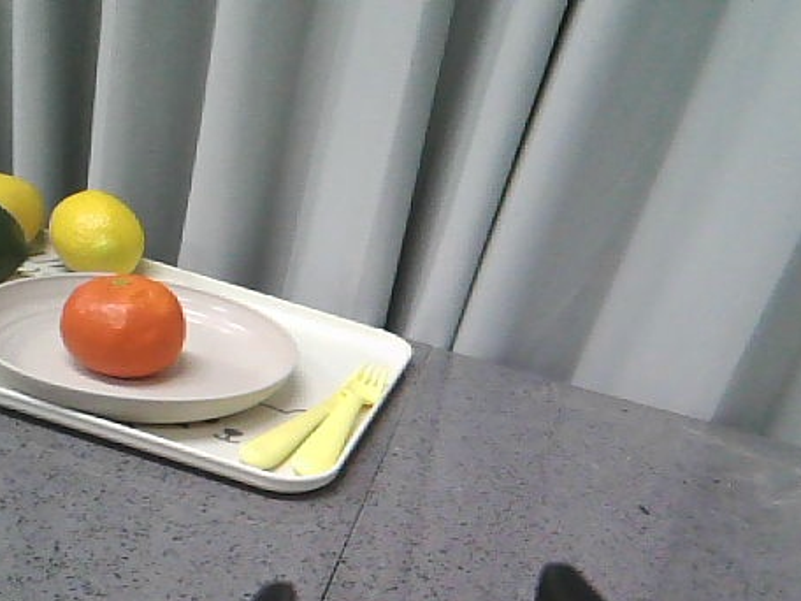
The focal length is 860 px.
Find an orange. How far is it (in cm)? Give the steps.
Location: (122, 320)
Edges: (122, 275), (122, 376)
Size in pixels = 376 - 275 = 101 px
Actual size ≈ 6.4 cm
Distance = focal length * actual size / size in pixels = 860 * 6.4 / 101 = 54.5 cm
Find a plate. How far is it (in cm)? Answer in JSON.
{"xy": [238, 359], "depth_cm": 62.8}
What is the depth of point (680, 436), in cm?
67.8
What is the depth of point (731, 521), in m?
0.560
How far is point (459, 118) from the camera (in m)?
0.660
